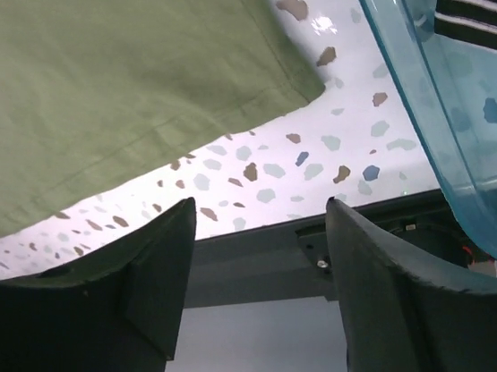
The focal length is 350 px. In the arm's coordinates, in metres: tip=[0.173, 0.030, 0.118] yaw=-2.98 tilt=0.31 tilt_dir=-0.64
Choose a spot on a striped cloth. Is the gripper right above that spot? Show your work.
Striped cloth: pixel (490, 1)
Where the gripper would land: (297, 89)
Offset right in the picture ≈ 0.089 m
Offset up in the picture ≈ 0.068 m
Picture right, in the arm's axes = (cos(yaw), sin(yaw)) = (cos(-2.98), sin(-2.98)) = (-0.987, -0.161)
Picture up, in the arm's axes = (-sin(yaw), cos(yaw)) = (0.161, -0.987)
Move = offset right × picture right + offset up × picture up = 0.089 × (-0.987, -0.161) + 0.068 × (0.161, -0.987) = (-0.077, -0.081) m
Target = tip + move = (0.173, 0.030) + (-0.077, -0.081) = (0.096, -0.051) m
Distance to move = √((-0.077)² + (-0.081)²) = 0.112 m
Lined up (within 0.02 m)? 0.112 ≥ 0.02, so no
